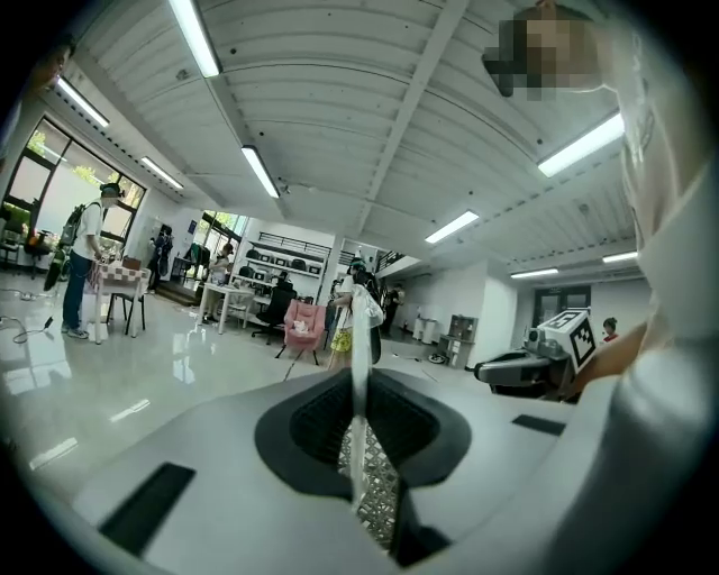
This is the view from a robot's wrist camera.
Question: Find the real distance, not the image one, between the point at (278, 153) and the point at (265, 368).
Answer: 306 centimetres.

Question: The point at (265, 368) and the point at (434, 352): which is further from the camera?
Answer: The point at (434, 352).

Question: Length of the straight line joining the point at (434, 352) and the point at (499, 374)?
Answer: 487 centimetres.

Question: The point at (471, 331) — depth?
Answer: 378 centimetres.

Question: Identify whichever of the point at (278, 153) and the point at (234, 337) lies farther from the camera.
Answer: The point at (234, 337).

Question: Next, the distance between the point at (234, 337) and the point at (471, 331).
Answer: 520 centimetres.

Question: Need the camera-distance difference: the point at (311, 347) minus the point at (499, 374).
Answer: 229 centimetres.

